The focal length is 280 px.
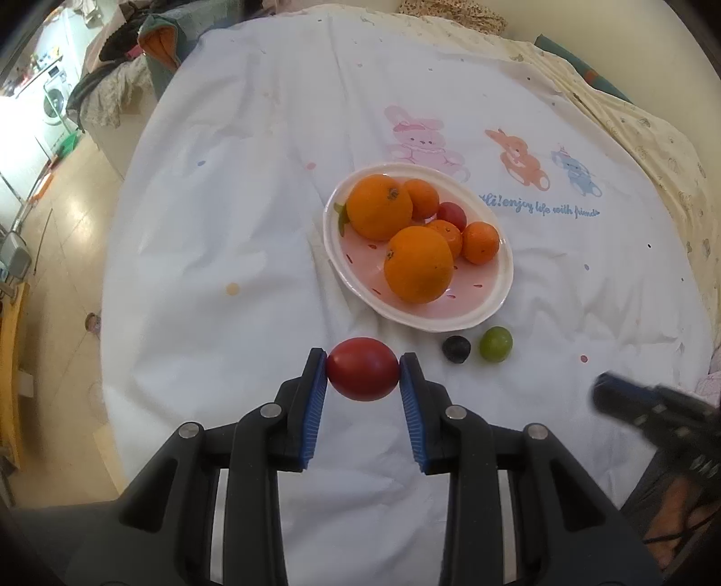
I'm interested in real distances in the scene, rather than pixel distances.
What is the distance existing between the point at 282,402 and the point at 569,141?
72.7 cm

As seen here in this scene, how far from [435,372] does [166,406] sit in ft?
0.73

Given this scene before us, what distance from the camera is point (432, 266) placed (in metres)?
0.21

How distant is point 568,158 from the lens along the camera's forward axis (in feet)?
1.32

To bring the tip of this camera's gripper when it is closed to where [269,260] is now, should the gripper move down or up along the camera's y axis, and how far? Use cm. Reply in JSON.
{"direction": "up", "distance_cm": 5.8}

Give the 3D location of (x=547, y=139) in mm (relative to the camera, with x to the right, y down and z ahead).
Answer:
(382, -308, 417)

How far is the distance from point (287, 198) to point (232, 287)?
0.11 metres

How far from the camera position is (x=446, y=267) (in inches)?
8.36

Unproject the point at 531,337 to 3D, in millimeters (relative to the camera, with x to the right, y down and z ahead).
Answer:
(176, 51, 247)

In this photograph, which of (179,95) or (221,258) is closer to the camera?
(221,258)

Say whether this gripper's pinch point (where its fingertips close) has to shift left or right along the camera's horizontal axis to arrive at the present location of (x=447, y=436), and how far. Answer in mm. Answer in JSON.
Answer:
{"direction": "right", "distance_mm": 25}

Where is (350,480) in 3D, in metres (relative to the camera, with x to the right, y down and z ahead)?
(-0.008, 0.139, 0.166)

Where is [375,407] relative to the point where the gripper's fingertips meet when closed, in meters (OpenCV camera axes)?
(0.011, 0.055, 0.067)

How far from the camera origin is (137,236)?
0.693 feet

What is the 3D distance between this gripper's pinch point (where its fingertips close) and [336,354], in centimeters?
2.0

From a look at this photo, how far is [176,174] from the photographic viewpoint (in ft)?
0.80

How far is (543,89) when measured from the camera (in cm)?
52.1

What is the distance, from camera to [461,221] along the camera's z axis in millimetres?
278

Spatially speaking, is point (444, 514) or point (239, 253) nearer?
point (444, 514)

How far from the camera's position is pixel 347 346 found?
0.382ft

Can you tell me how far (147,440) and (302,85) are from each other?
0.49 m

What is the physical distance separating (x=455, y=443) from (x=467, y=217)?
27.9 centimetres

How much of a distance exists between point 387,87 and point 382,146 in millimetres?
175

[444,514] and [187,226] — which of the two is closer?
[444,514]

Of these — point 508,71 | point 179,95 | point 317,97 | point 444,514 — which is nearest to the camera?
point 444,514

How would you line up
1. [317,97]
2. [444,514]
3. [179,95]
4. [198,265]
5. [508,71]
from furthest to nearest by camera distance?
[508,71] > [317,97] > [179,95] > [198,265] > [444,514]

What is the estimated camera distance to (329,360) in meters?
0.12
